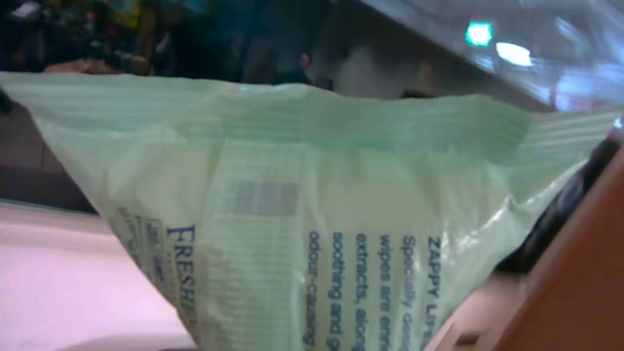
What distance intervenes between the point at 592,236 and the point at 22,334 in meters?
1.197

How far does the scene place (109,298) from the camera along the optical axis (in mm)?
494

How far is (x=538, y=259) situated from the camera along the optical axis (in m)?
0.877

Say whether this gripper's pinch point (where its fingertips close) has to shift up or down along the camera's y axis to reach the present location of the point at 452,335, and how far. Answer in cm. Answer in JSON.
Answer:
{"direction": "down", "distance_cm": 38.3}

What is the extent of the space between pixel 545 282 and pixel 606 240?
0.586 feet

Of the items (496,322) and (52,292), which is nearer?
(52,292)

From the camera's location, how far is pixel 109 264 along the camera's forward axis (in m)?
0.471

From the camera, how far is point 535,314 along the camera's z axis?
85.6 centimetres

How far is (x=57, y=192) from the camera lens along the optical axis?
1.542 ft

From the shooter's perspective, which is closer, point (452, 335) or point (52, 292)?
point (52, 292)

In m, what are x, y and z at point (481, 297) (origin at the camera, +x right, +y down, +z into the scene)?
(0.429, 0.309, 0.799)

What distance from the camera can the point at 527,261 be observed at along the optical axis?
0.875m

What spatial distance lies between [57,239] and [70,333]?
0.586 ft

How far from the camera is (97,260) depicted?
46.4cm

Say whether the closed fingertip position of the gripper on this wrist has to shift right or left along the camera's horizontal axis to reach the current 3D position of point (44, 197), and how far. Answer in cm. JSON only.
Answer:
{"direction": "left", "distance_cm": 39.9}

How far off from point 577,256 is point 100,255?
1.060m

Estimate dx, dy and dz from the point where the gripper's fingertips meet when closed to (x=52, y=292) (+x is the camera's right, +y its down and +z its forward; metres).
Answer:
(-0.384, 0.137, 0.368)

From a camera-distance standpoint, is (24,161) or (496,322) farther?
(496,322)

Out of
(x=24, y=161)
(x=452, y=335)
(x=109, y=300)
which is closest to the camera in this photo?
(x=24, y=161)

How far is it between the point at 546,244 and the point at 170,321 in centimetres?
95.6

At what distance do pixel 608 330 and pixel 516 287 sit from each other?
0.190 metres

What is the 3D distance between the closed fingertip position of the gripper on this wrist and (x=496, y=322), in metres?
1.000

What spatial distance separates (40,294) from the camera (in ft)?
1.509

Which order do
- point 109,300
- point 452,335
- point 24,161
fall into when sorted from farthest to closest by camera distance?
point 452,335
point 109,300
point 24,161

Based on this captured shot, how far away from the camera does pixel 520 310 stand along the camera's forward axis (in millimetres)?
887

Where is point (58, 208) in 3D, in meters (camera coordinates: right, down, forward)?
(-0.379, 0.047, 0.467)

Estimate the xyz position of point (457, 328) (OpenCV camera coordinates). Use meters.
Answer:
(0.376, 0.393, 0.813)
